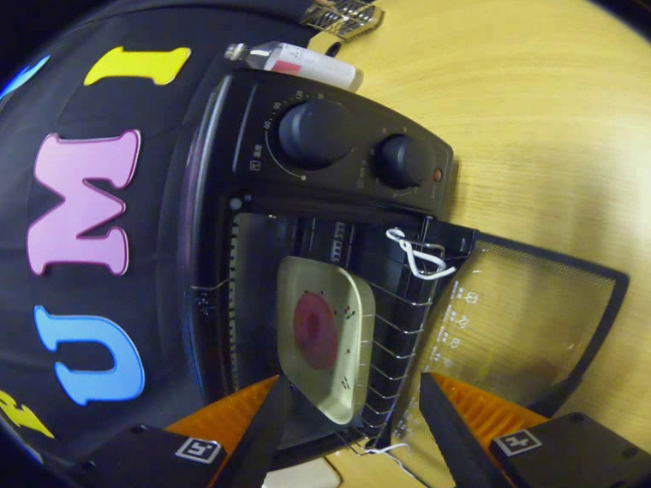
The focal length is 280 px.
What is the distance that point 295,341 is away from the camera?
0.849 ft

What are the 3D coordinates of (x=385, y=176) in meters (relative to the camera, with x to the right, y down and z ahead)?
(0.035, -0.046, 0.160)

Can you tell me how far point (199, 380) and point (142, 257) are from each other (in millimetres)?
544

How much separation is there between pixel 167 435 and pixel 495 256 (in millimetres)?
217

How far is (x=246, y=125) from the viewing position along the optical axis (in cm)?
11.0

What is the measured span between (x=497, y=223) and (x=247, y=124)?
19.3 cm

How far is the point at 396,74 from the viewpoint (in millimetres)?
277

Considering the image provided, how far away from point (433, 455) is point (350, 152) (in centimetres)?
31.3

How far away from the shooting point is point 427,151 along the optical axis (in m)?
0.160

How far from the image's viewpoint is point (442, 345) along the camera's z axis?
8.22 inches

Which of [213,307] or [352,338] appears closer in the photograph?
[213,307]

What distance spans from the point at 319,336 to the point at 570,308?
0.635 feet

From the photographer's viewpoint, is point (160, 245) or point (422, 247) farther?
point (160, 245)

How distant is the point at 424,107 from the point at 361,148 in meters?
0.167

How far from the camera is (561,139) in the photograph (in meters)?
0.139

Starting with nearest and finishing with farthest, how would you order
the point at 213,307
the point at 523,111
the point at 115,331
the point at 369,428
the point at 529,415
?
the point at 529,415, the point at 213,307, the point at 523,111, the point at 369,428, the point at 115,331

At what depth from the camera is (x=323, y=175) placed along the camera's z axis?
0.455ft

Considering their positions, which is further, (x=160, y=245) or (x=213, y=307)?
(x=160, y=245)

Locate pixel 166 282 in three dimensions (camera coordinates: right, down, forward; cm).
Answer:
(-37.1, 9.2, 57.3)

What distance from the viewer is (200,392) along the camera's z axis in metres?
0.126

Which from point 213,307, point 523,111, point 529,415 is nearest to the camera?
point 529,415

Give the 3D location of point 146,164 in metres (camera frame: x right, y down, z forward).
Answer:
(-0.401, -0.210, 0.510)

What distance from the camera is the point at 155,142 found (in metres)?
0.510
